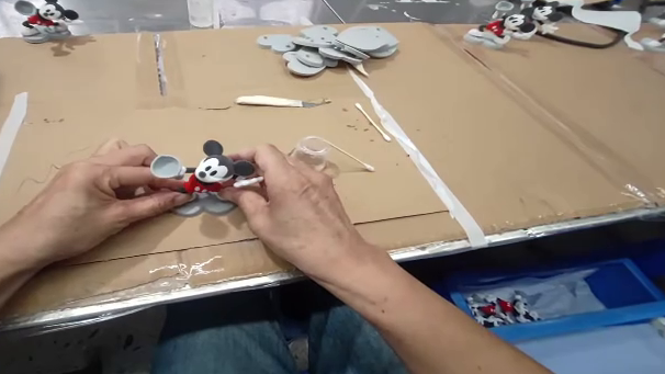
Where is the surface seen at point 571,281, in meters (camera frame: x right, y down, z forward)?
(0.485, 0.251, 0.912)

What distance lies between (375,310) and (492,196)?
19.6 centimetres

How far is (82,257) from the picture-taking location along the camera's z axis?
22.7 centimetres

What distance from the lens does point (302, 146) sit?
28.9 cm

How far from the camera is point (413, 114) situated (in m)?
0.40

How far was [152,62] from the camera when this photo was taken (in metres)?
0.36

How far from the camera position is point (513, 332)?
0.64 m

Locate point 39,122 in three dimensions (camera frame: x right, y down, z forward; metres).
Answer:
(-0.281, -0.078, 0.271)

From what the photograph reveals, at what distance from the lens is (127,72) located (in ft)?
1.11

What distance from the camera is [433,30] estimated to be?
0.54m

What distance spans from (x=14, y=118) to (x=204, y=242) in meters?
0.25

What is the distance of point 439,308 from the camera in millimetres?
236

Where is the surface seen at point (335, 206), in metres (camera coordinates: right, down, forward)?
(0.000, 0.016, 0.232)

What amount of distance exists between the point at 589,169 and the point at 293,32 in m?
0.40

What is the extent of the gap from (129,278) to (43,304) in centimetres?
5.6

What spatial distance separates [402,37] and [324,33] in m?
0.12

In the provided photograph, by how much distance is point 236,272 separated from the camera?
258mm
